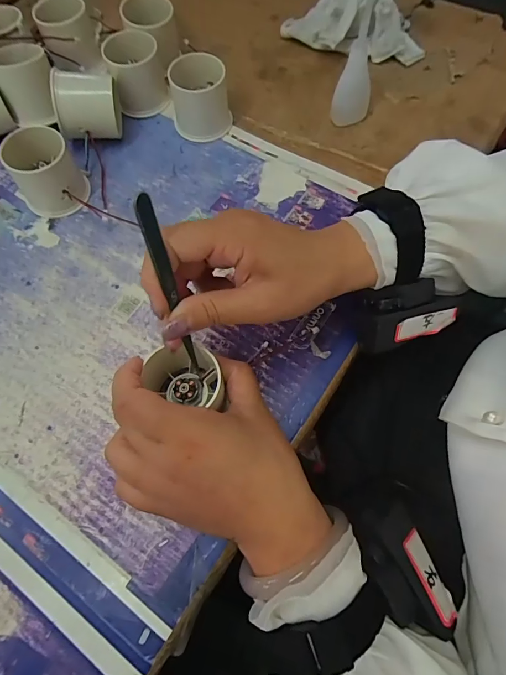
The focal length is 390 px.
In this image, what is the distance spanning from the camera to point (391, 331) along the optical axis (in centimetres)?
25.8

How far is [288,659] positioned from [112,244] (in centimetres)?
31.1

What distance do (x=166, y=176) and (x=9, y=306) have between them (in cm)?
17.8

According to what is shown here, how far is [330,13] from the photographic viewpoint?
39.9 cm

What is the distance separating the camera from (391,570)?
0.212 metres

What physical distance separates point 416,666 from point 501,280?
238 mm

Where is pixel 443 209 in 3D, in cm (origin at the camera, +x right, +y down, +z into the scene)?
(12.3, -8.2, 25.1)

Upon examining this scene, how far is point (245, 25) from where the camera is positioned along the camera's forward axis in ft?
1.474

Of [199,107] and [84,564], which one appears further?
[199,107]

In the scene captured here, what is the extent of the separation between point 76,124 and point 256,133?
16.6 centimetres

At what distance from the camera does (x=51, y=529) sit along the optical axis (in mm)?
247

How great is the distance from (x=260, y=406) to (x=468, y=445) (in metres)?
0.120

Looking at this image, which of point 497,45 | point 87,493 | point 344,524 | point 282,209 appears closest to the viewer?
point 344,524

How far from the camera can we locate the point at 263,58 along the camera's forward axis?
42.0 centimetres

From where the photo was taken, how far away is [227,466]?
0.204 meters

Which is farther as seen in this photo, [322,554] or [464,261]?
[464,261]

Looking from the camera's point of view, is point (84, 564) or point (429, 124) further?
point (429, 124)

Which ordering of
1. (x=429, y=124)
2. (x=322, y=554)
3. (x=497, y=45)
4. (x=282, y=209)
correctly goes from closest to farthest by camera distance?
(x=322, y=554)
(x=282, y=209)
(x=429, y=124)
(x=497, y=45)

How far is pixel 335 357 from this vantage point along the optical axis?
0.943 feet

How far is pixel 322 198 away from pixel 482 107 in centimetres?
19.5

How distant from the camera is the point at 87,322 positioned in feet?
1.001

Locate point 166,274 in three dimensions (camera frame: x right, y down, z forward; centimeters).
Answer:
(-4.5, -3.3, 20.2)

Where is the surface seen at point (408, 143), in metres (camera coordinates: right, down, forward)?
(0.148, -0.185, 0.371)
